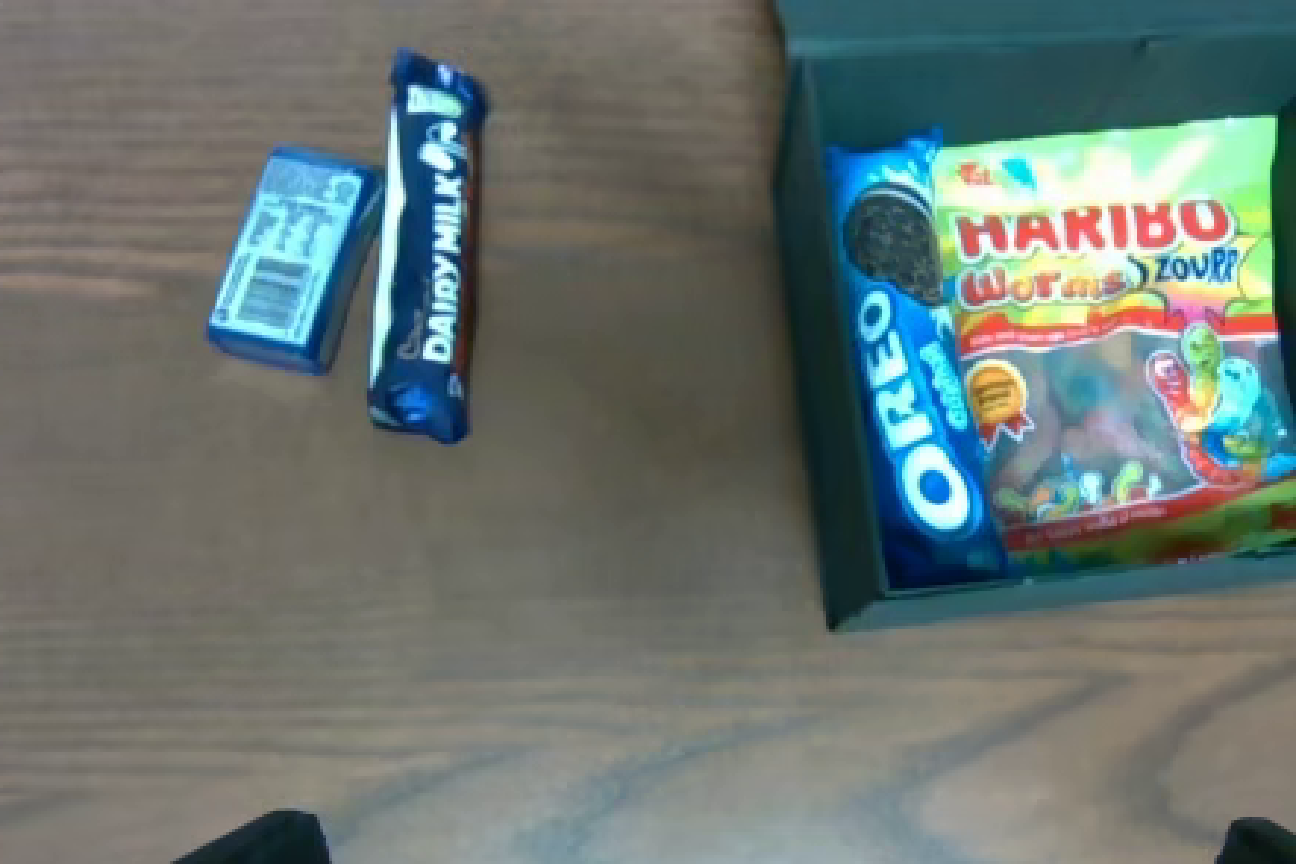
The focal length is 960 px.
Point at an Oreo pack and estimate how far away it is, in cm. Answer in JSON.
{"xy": [941, 545], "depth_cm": 31.3}
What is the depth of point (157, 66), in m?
0.375
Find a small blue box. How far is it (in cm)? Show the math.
Pixel: (295, 263)
Opposite edges: (263, 361), (330, 157)
Size in pixels = sqrt((330 - 263)**2 + (361 - 157)**2) = 215 px
Actual size ~ 7.9 cm
Depth = focal length * actual size / size in pixels = 960 * 7.9 / 215 = 35.3 cm
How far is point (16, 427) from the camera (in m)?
0.342
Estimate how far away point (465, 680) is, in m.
0.335
